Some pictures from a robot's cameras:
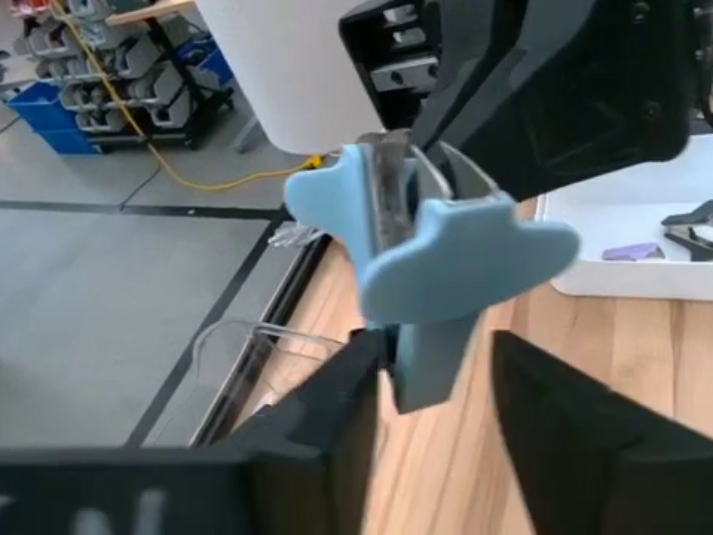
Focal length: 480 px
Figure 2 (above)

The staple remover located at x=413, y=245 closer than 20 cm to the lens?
Yes
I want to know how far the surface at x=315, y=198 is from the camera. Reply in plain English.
The camera depth at the surface at x=315, y=198 is 10.0 cm.
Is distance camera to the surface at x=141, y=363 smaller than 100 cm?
No
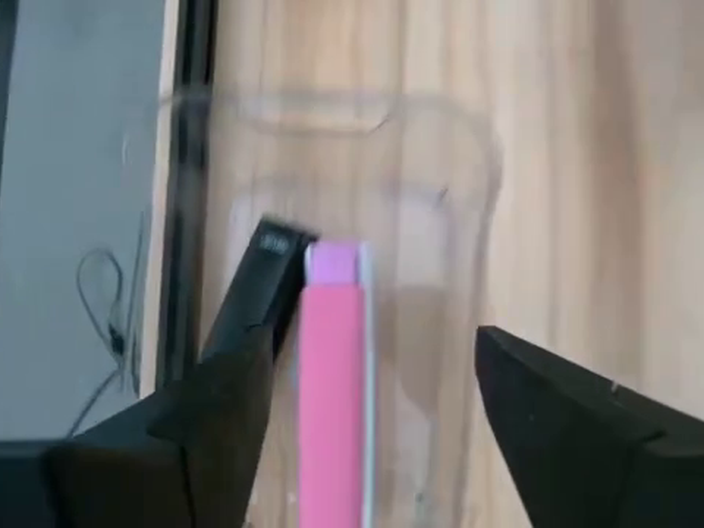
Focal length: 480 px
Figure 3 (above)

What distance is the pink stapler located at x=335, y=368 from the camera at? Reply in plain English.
The pink stapler located at x=335, y=368 sits 23.1 cm from the camera.
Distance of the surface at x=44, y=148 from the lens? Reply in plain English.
The camera depth at the surface at x=44, y=148 is 129.2 cm.
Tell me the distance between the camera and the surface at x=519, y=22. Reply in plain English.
The surface at x=519, y=22 has a depth from the camera of 30.2 cm.
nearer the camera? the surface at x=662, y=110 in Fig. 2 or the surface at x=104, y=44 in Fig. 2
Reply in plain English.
From the camera's viewpoint, the closer of the surface at x=662, y=110 in Fig. 2 and the surface at x=104, y=44 in Fig. 2 is the surface at x=662, y=110 in Fig. 2.
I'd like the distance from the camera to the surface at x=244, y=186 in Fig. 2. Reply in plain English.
From the look of it, the surface at x=244, y=186 in Fig. 2 is 247.8 cm from the camera.
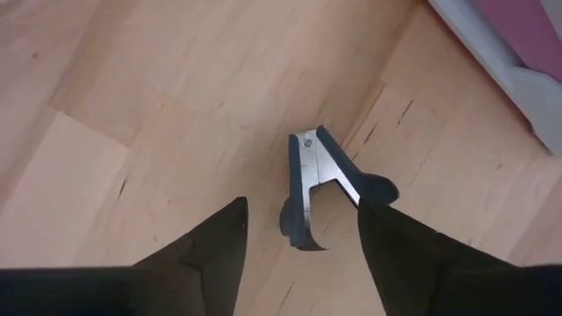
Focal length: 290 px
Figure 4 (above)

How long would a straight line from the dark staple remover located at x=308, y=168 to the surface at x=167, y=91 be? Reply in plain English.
Between the dark staple remover located at x=308, y=168 and the surface at x=167, y=91, the distance is 8.0 cm.
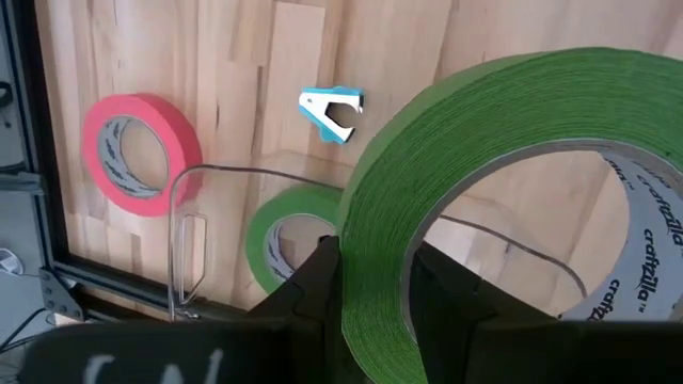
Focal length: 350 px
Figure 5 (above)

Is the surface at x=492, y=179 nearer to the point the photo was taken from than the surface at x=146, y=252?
Yes
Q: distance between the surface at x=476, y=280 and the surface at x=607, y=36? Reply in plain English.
distance from the surface at x=476, y=280 to the surface at x=607, y=36 is roughly 24.6 cm
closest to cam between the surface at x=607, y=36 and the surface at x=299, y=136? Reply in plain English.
The nearer to the camera, of the surface at x=607, y=36 and the surface at x=299, y=136, is the surface at x=607, y=36.
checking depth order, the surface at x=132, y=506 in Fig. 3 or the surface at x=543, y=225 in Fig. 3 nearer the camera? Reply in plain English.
Of the surface at x=132, y=506 in Fig. 3 and the surface at x=543, y=225 in Fig. 3, nearest the camera position is the surface at x=132, y=506 in Fig. 3.
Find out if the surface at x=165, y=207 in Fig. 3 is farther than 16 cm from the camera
Yes
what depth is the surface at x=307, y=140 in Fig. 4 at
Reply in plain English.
The distance between the lens and the surface at x=307, y=140 in Fig. 4 is 13.5 cm.
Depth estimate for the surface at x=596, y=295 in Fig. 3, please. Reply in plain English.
From the lens, the surface at x=596, y=295 in Fig. 3 is about 28.2 cm away.
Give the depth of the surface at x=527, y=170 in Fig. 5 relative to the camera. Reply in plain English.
The picture puts the surface at x=527, y=170 in Fig. 5 at a depth of 26.6 cm.
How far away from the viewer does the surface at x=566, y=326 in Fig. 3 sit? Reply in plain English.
The camera depth at the surface at x=566, y=326 in Fig. 3 is 28.2 cm.
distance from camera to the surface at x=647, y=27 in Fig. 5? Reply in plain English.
The camera sees the surface at x=647, y=27 in Fig. 5 at a depth of 22.2 cm.
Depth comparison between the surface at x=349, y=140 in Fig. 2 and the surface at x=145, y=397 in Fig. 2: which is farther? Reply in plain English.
Out of the surface at x=349, y=140 in Fig. 2 and the surface at x=145, y=397 in Fig. 2, the one further from the camera is the surface at x=145, y=397 in Fig. 2.
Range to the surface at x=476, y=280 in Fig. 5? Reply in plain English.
Relative to the camera, the surface at x=476, y=280 in Fig. 5 sits at a depth of 7.5 cm.
